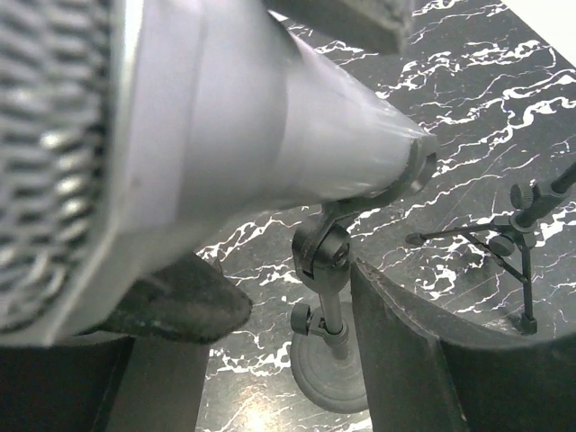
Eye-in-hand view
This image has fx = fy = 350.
Estimate the left/right move needed to align the gripper with the tripod stand @ column 535, row 202. [metres] Roughly is fine.
Answer: About 0.20 metres right.
What depth would a depth sensor at the camera report for the tripod stand @ column 535, row 202 in metres? Roughly is fine.
Answer: The tripod stand @ column 535, row 202 sits about 0.27 metres away.
